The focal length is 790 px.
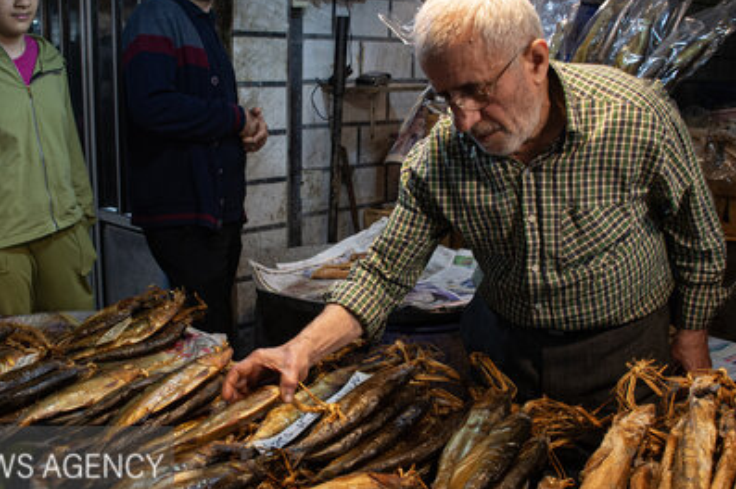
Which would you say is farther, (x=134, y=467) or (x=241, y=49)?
(x=241, y=49)

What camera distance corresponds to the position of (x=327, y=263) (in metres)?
4.40

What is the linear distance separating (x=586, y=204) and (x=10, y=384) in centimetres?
173

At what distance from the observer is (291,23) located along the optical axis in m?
5.38

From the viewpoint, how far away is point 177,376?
89.6 inches

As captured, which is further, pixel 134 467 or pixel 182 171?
pixel 182 171

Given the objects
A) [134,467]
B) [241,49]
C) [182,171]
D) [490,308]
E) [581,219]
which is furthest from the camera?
[241,49]

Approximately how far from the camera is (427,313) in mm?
3651

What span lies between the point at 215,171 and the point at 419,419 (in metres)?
2.23

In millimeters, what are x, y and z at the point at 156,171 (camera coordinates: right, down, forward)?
(-1063, -368, 3948)

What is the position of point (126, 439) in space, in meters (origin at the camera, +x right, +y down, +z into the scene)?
(-0.63, 0.51, 2.03)

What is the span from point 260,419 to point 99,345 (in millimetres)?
752

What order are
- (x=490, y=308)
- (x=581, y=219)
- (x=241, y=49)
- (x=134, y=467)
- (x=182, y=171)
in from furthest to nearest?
(x=241, y=49) > (x=182, y=171) > (x=490, y=308) > (x=581, y=219) > (x=134, y=467)

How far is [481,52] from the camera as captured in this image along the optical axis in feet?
6.34

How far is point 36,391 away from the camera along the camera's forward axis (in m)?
2.23

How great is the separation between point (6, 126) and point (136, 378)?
5.54ft

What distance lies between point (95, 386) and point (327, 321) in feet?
2.33

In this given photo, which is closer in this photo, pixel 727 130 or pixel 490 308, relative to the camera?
pixel 490 308

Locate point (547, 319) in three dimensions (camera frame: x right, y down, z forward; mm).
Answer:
(563, 236, 2508)

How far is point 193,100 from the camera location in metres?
3.82

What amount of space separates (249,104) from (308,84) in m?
0.66

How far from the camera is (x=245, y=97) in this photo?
5.08m

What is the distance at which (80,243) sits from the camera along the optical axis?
375cm
